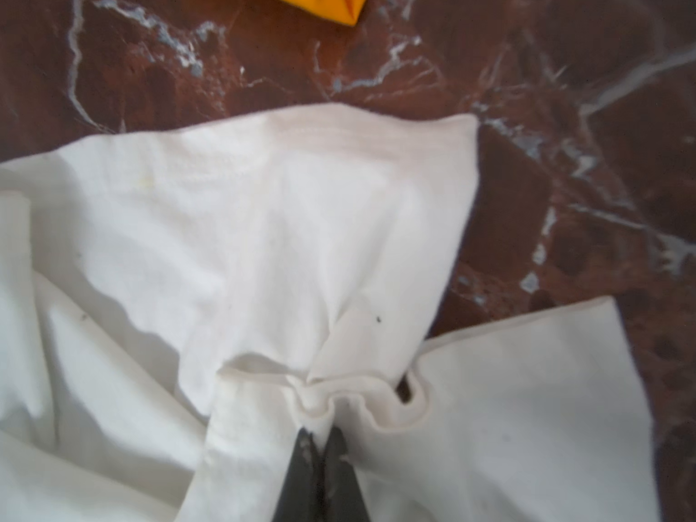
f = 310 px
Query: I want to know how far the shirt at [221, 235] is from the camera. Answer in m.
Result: 0.110
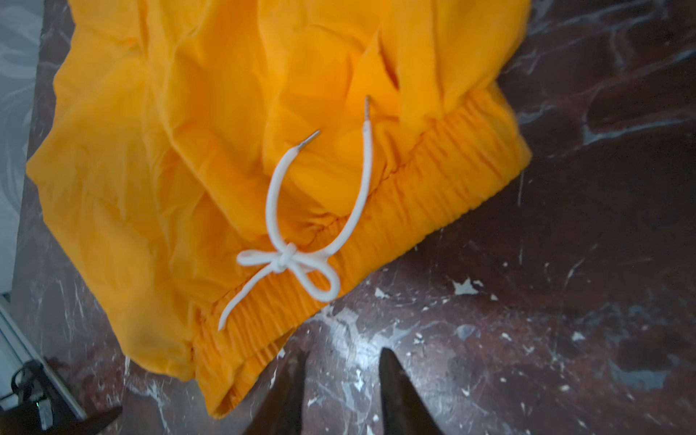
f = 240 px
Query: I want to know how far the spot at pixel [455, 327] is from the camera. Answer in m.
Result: 0.141
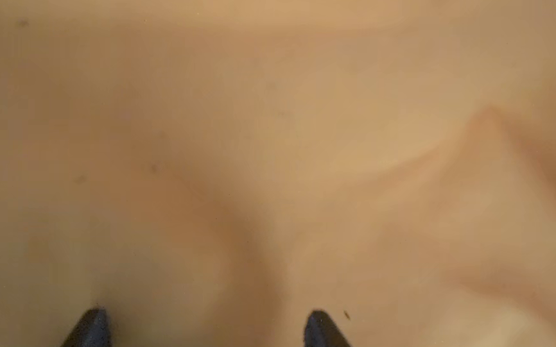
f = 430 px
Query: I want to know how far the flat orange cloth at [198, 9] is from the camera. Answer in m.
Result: 0.097
